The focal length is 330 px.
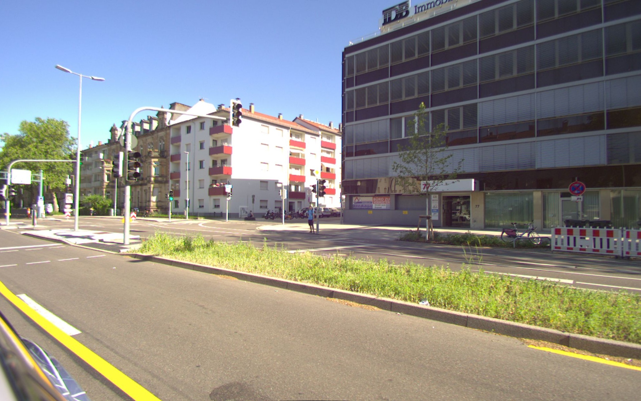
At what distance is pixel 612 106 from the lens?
795 inches

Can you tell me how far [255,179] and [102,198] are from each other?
36.1m

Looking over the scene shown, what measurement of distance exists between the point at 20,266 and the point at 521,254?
16.2m

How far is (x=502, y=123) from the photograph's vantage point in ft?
78.2

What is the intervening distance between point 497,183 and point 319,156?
123ft

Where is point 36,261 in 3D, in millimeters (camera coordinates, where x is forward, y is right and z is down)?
(9591, -8047, 1748)

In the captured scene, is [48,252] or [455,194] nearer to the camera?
[48,252]

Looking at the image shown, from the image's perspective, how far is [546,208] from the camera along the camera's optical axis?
23.0 metres

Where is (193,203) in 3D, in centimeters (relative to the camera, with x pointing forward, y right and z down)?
(4881, -1786, 54)

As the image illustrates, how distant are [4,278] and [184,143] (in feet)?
153

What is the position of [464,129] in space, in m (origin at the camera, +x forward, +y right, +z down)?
(25.46, 11.37, -5.19)

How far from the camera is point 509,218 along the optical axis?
24351mm

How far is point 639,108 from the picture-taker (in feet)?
64.3

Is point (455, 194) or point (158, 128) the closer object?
point (455, 194)

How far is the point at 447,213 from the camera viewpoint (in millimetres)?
28045

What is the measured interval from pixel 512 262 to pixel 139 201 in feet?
202

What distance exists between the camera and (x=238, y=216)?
151ft

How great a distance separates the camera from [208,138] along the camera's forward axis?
4697cm

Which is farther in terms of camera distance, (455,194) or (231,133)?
(231,133)

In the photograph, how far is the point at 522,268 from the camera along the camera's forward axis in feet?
28.2

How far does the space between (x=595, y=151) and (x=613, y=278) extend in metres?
17.7

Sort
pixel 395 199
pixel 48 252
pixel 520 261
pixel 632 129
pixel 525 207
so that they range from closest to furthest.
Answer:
pixel 520 261 → pixel 48 252 → pixel 632 129 → pixel 525 207 → pixel 395 199

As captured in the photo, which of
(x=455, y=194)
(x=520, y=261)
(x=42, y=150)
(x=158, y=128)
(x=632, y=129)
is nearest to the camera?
(x=520, y=261)
